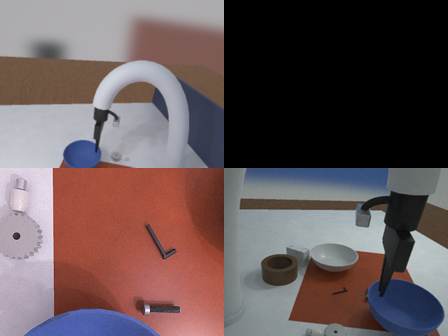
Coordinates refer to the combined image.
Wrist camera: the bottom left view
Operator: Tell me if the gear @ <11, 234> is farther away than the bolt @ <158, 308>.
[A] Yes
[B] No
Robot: B
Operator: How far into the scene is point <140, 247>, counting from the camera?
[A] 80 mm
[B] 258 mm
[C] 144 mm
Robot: B
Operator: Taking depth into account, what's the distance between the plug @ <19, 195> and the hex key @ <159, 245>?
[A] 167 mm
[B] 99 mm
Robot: A
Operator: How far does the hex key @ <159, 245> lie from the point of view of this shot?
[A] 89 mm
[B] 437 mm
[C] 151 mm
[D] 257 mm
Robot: D
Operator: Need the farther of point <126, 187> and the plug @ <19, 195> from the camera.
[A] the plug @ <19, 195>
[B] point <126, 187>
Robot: B
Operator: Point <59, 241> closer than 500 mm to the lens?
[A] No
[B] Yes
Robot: B
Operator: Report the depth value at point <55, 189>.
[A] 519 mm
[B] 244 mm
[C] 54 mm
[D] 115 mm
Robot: B
